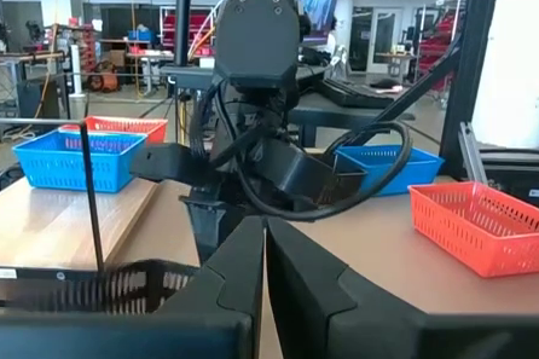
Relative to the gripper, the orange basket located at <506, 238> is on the right.
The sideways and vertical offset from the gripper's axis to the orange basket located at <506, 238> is 30 centimeters right and 17 centimeters down.
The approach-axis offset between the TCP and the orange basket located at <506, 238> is 28 centimeters.
